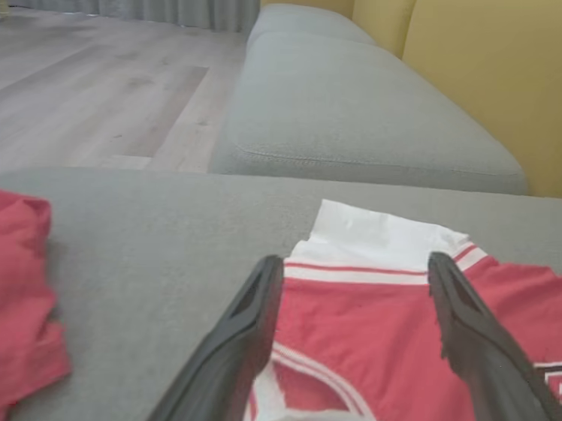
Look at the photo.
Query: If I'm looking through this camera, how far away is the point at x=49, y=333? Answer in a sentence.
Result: Its depth is about 21.3cm.
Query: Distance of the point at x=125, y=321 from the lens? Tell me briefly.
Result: 24.1cm.
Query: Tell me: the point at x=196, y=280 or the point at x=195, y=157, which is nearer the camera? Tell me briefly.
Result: The point at x=196, y=280, by the look of it.
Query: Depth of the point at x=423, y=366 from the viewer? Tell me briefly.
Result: 20.3cm from the camera.
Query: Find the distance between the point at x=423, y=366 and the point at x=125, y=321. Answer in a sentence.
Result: That's roughly 18.4cm.
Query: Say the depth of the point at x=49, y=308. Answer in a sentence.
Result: I'd say 22.7cm.
